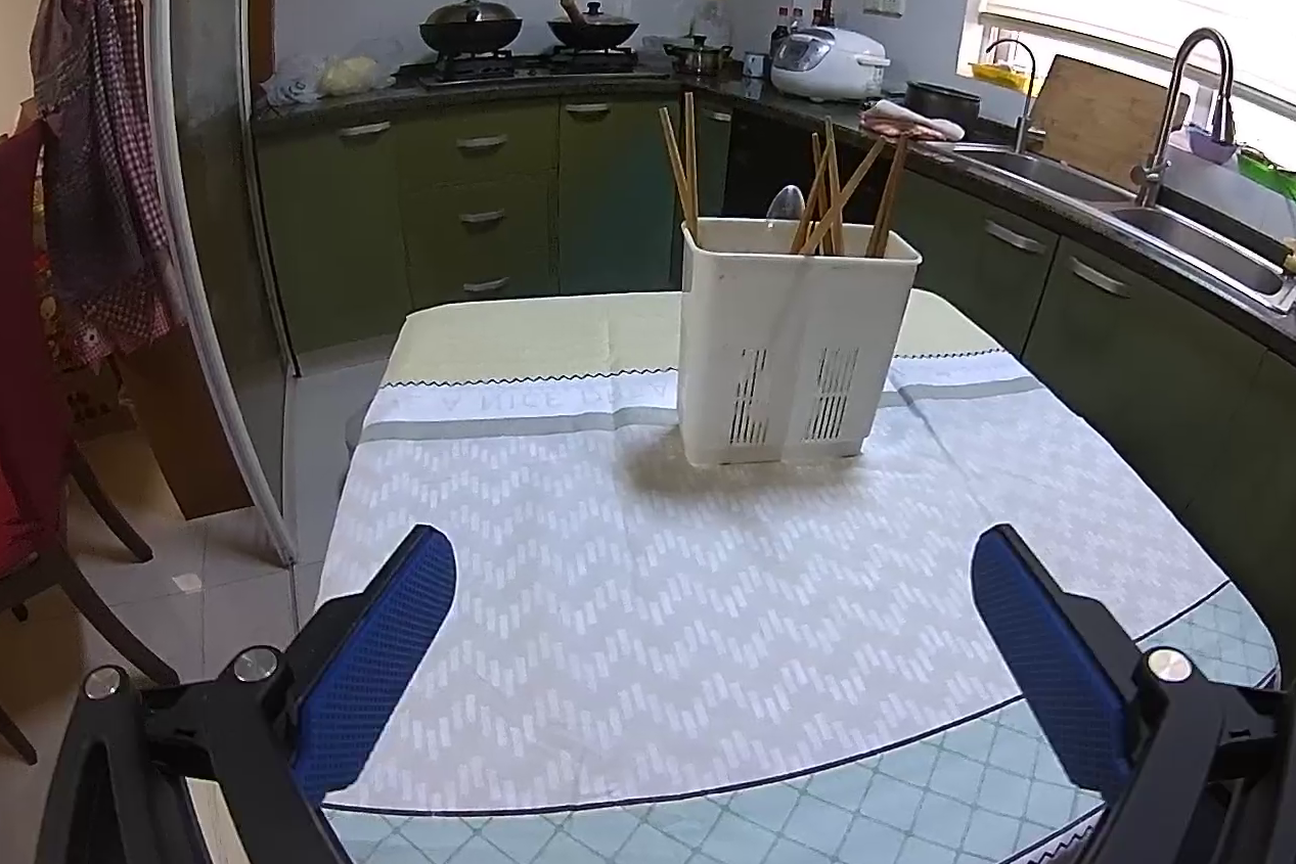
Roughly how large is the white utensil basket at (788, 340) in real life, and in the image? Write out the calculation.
Real span ≈ 14.1 cm
Opposite edges: (680, 340), (894, 348)
Span in the image = √((894 − 680)² + (348 − 340)²) = 214 px
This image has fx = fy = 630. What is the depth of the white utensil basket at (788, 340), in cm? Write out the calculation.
Depth = focal length × real span / span in the image = 630 × 14.1 / 214 = 41.5 cm
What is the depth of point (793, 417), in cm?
42.2
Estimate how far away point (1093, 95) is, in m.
1.260
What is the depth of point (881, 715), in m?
0.274
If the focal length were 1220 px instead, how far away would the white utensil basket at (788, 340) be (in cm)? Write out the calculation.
Depth = focal length × real span / span in the image = 1220 × 14.1 / 214 = 80.4 cm
